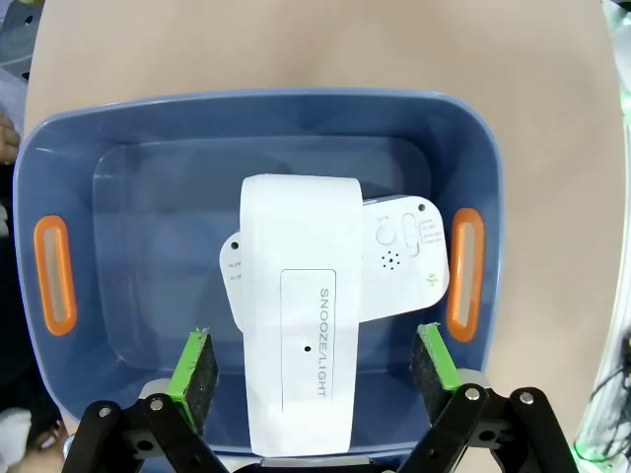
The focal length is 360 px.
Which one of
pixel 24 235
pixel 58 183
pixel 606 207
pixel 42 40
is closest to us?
pixel 24 235

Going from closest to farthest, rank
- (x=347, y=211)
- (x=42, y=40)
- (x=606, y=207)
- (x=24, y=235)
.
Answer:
1. (x=347, y=211)
2. (x=24, y=235)
3. (x=42, y=40)
4. (x=606, y=207)

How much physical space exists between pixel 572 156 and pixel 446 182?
159 mm

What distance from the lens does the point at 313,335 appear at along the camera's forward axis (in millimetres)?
140

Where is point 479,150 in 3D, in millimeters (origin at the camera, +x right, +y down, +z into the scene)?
(89, -50, 176)

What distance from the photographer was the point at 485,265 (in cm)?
18.5

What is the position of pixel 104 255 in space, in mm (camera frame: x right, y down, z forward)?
(-166, 11, 248)

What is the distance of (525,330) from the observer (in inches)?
11.24

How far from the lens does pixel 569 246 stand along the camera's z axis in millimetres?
277

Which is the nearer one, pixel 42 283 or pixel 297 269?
pixel 297 269

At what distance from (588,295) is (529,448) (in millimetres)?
307

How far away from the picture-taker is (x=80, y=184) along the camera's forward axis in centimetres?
22.1

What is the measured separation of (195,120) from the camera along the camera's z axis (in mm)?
194

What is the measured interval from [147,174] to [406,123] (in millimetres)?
186

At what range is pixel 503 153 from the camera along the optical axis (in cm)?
26.2

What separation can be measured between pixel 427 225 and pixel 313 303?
10.1cm

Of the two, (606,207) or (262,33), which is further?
(606,207)

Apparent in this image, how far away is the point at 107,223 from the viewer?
0.803ft

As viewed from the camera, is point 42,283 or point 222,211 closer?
point 42,283

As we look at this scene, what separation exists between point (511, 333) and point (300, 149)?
0.244 meters

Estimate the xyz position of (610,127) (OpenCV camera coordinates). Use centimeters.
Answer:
(30.4, -11.7, 26.2)

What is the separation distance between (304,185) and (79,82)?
0.805ft

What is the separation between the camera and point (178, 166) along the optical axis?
24.3 centimetres
